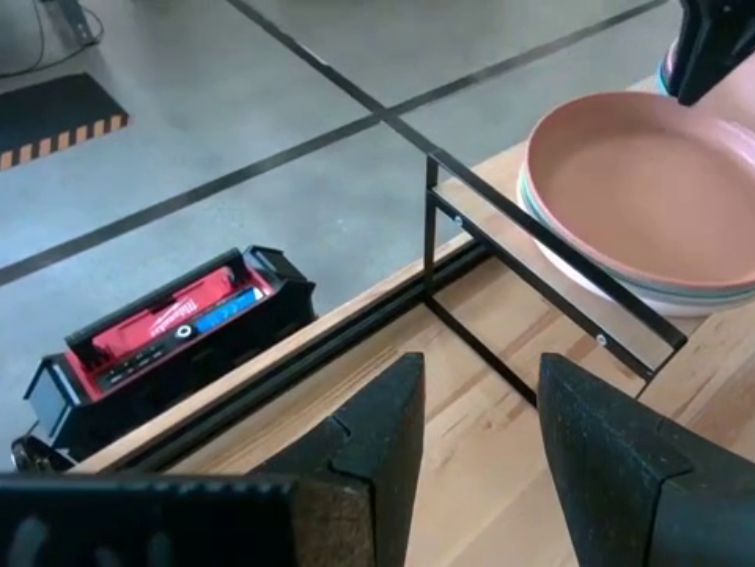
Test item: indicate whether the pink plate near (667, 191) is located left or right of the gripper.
Right, judging by the image.
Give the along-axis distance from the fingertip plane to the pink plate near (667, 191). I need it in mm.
The pink plate near (667, 191): 267 mm.
